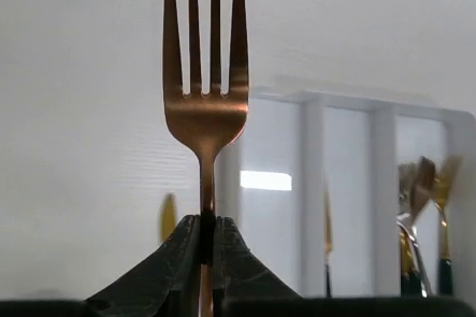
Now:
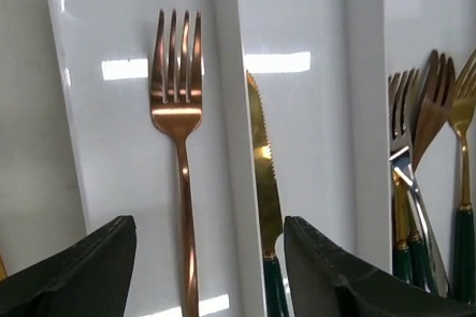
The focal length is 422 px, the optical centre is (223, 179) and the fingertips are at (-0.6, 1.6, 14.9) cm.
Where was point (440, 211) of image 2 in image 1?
[429, 257]
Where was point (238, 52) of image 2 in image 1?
[320, 148]
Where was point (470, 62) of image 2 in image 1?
[444, 165]
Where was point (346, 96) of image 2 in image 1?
[372, 177]
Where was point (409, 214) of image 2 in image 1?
[410, 255]
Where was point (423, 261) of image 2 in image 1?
[418, 287]
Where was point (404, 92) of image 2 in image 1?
[406, 176]
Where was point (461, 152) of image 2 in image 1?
[441, 220]
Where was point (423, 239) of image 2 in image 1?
[418, 271]
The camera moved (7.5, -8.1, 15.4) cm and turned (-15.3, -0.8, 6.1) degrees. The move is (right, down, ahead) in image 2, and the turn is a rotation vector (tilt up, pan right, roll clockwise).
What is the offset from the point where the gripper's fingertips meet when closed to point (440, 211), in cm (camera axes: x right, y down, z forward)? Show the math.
In image 1: (429, 257)
Lens distortion: small
Corrected for the turn = (429, 257) rotated by (15.3, 0.8, -6.1) degrees = (436, 121)
Parallax in y = 121 − 211 = -90 px
Pixels from centre = 121 − 179 = -58 px
Depth = (focal length × move down − pixels from centre × move ahead) / parallax = (422 × (-8.1) − (-58) × 15.4) / (-90) = (-3418.2 − (-893.2)) / (-90) = -2525 / (-90) = 28.1 cm
Right of the camera ≈ 14.6 cm
Down from the camera ≈ 2.2 cm
From the fingertips = (right, down, depth) − fingertips = (14.6, 2.2, 28.1) − (-0.6, 1.6, 14.9) = (15.2, 0.6, 13.2) cm
Between the fingers? no
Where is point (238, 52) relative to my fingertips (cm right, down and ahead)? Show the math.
In image 1: (320, 148)
Lens distortion: small
Corrected for the turn = (320, 148) rotated by (15.3, 0.8, -6.1) degrees = (322, 18)
Parallax in x = 322 − 238 = 84 px
Pixels from centre = 322 − 223 = 99 px
Depth = (focal length × move right − pixels from centre × move ahead) / parallax = (422 × 7.5 − 99 × 15.4) / 84 = (3165 − 1524.6) / 84 = 1640.4 / 84 = 19.5 cm
Right of the camera = (x − centre x) × depth / focal length = (238 − 223) × 19.5 / 422 = 0.7 cm
Down from the camera = (y − centre y) × depth / focal length = (52 − 179) × 19.5 / 422 = -5.9 cm
From the fingertips = (right, down, depth) − fingertips = (0.7, -5.9, 19.5) − (-0.6, 1.6, 14.9) = (1.3, -7.5, 4.6) cm
Between the fingers? no
